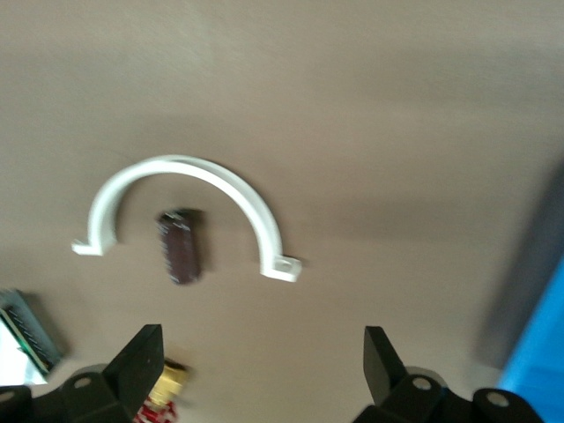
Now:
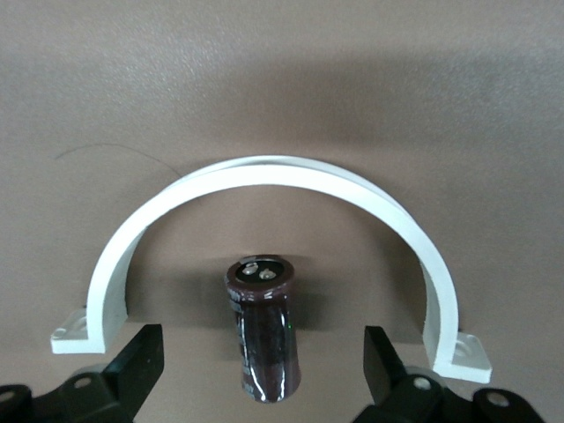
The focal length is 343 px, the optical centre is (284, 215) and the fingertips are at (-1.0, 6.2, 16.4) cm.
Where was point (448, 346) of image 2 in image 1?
[269, 261]
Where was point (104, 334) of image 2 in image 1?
[101, 245]
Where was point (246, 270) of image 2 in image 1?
[170, 216]
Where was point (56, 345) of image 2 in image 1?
[75, 247]
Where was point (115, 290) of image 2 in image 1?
[107, 223]
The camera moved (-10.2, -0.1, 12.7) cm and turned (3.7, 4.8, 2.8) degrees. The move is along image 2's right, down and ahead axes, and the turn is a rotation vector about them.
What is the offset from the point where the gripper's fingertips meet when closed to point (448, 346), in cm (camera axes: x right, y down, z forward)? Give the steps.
Match in image 1: (269, 261)
Lens distortion: small
Corrected for the turn = (269, 261) rotated by (-3.7, -4.8, -2.8) degrees = (243, 286)
Parallax in x = 243 − 448 = -205 px
Pixels from centre = 243 − 284 = -41 px
Depth = (focal length × move right − pixels from centre × move ahead) / parallax = (343 × (-10.2) − (-41) × 12.7) / (-205) = (-3498.6 − (-520.7)) / (-205) = -2977.9 / (-205) = 14.5 cm
Right of the camera = (x − centre x) × depth / focal length = (448 − 284) × 14.5 / 343 = 6.9 cm
Down from the camera = (y − centre y) × depth / focal length = (346 − 215) × 14.5 / 343 = 5.5 cm
From the fingertips = (right, down, depth) − fingertips = (6.9, 5.5, 14.5) − (-1.0, 6.2, 16.4) = (7.9, -0.7, -1.9) cm
Would the fingertips close on that exact spot? no
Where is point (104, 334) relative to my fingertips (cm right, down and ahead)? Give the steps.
Match in image 1: (101, 245)
Lens distortion: small
Corrected for the turn = (101, 245) rotated by (-3.7, -4.8, -2.8) degrees = (63, 280)
Parallax in y = 280 − 334 = -54 px
Pixels from centre = 280 − 215 = 65 px
Depth = (focal length × move down − pixels from centre × move ahead) / parallax = (343 × (-0.1) − 65 × 12.7) / (-54) = (-34.3 − 825.5) / (-54) = -859.8 / (-54) = 15.9 cm
Right of the camera ≈ -8.5 cm
Down from the camera ≈ 5.6 cm
From the fingertips = (right, down, depth) − fingertips = (-8.5, 5.6, 15.9) − (-1.0, 6.2, 16.4) = (-7.5, -0.6, -0.5) cm
Would the fingertips close on that exact spot? no
